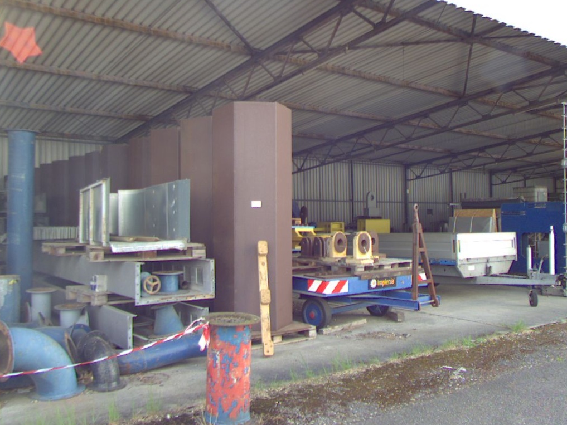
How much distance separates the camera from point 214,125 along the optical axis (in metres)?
6.51

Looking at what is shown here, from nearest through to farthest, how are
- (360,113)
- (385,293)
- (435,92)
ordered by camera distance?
(385,293), (435,92), (360,113)

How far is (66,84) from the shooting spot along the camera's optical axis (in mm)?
13275

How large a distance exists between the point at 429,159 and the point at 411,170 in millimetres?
1630

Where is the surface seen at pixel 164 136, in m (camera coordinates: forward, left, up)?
(7.86, 1.71, 1.05)

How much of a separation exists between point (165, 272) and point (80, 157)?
6.19m

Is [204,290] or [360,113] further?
[360,113]

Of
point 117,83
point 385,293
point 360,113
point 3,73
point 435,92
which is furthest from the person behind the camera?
point 360,113

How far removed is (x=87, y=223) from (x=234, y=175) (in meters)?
2.47

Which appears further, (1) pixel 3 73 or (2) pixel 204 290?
(1) pixel 3 73

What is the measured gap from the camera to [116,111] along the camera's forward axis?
622 inches

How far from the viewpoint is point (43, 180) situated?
12514 millimetres

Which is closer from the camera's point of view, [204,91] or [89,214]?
[89,214]

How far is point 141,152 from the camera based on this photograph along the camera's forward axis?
28.4 ft

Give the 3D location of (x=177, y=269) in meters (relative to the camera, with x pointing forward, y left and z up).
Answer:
(5.91, 1.15, -0.60)

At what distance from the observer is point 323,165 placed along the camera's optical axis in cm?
2469

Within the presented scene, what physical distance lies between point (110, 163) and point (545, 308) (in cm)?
730

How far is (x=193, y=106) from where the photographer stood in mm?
15955

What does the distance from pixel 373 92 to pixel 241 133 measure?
10.6 metres

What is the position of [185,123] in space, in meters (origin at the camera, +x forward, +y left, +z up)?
(7.11, 1.28, 1.11)

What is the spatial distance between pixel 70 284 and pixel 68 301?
1.75 feet

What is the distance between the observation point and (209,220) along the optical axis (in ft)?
22.5

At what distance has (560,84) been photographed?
16.9m
